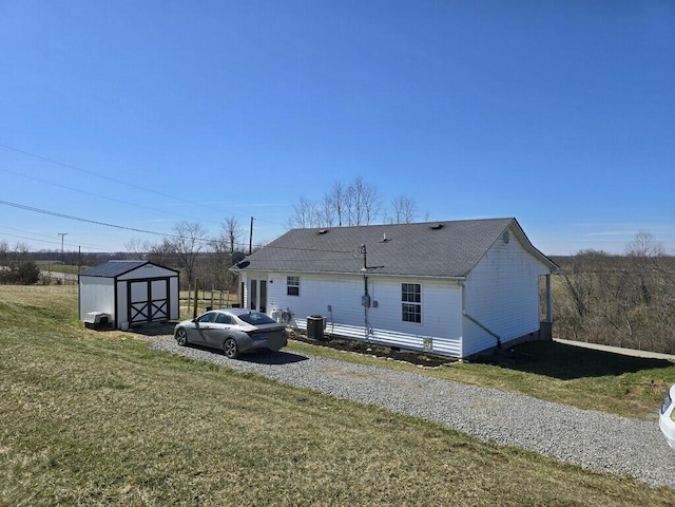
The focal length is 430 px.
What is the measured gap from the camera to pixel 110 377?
25.5ft

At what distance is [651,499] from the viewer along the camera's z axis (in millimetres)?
4969

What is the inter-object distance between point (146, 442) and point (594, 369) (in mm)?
12806

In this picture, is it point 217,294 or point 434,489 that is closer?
point 434,489

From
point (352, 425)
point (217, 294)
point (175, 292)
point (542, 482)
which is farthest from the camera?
point (217, 294)

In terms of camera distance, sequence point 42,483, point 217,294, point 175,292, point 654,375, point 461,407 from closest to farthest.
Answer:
point 42,483
point 461,407
point 654,375
point 175,292
point 217,294

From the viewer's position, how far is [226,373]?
1067 cm

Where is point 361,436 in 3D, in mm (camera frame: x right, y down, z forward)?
(330, 2548, 5969)

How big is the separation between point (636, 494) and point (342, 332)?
1214cm

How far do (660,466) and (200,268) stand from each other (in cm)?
5289

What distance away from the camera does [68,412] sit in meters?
5.85

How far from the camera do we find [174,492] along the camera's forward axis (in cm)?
404

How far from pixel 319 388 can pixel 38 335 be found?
907cm

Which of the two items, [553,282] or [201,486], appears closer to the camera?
[201,486]

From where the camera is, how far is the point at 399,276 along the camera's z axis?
48.8 ft

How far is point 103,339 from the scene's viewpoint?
15.7 m

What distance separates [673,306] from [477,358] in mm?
20534

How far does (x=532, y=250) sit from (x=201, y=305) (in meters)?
19.6

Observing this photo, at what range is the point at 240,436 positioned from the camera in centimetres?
546

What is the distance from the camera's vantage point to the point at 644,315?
27.7m

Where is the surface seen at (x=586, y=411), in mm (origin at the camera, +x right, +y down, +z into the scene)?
(5023, 3175, 8633)

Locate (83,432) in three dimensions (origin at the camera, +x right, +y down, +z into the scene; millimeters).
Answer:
(-3093, 2180, 5227)

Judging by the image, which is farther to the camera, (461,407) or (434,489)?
(461,407)
